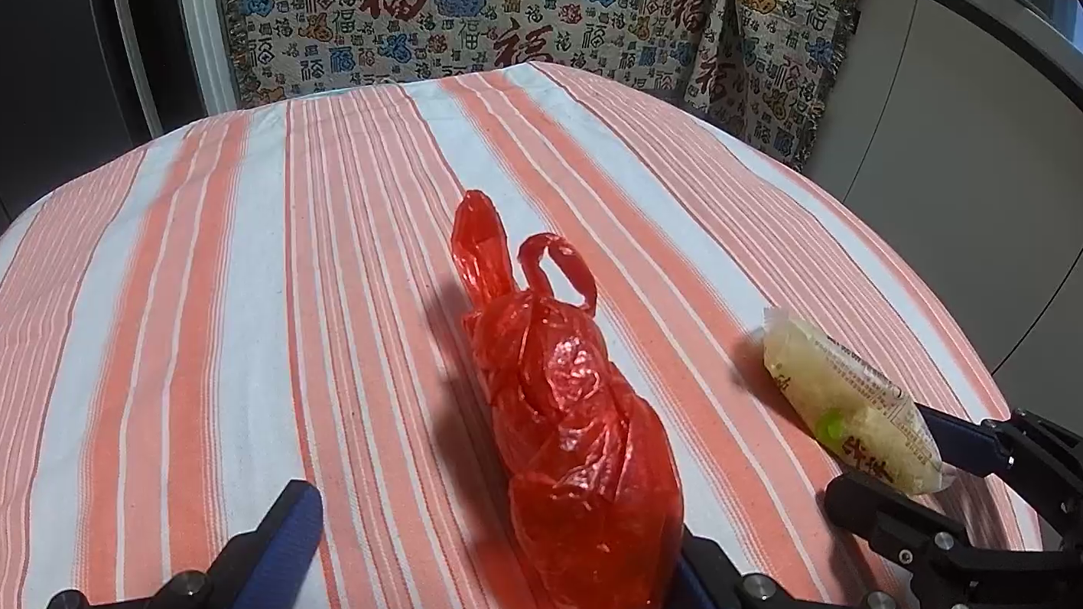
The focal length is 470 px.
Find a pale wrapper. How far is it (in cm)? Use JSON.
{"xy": [846, 402], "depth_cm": 11.6}
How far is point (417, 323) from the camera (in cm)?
15.9
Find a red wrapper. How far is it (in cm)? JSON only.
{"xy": [595, 499], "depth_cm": 8.5}
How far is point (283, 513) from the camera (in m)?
0.097
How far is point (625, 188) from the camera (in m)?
0.218
